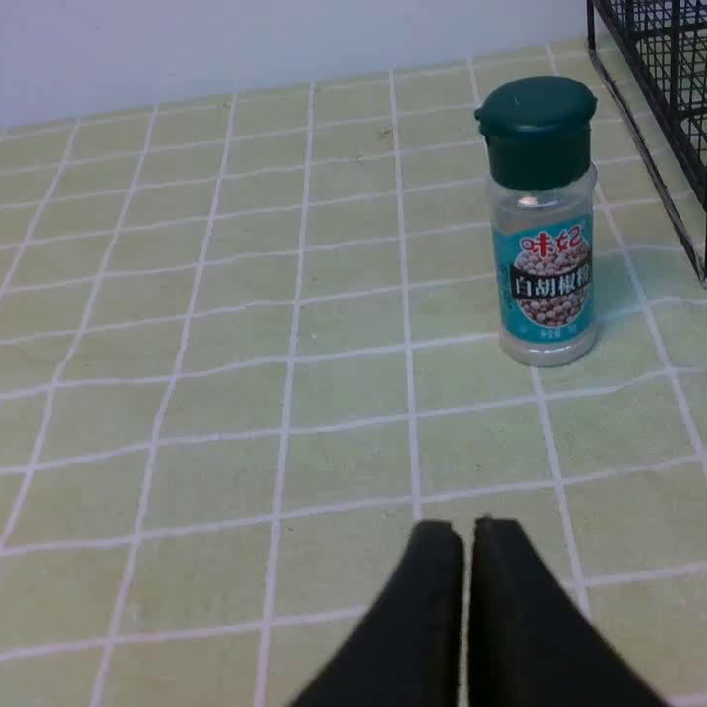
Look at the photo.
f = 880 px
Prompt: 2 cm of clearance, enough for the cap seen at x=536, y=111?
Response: no

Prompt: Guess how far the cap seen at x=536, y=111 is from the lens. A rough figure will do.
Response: approx. 28 cm

